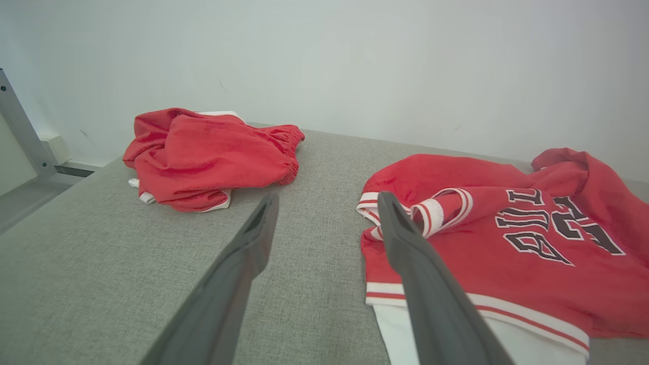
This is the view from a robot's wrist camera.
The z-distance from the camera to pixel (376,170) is 0.338 m.
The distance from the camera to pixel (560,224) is 0.262 m.
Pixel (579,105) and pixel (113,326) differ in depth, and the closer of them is pixel (113,326).
